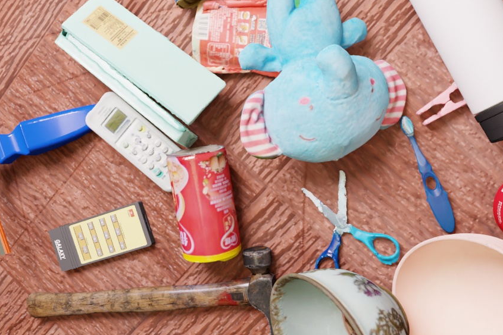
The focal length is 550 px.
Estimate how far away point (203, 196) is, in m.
0.574
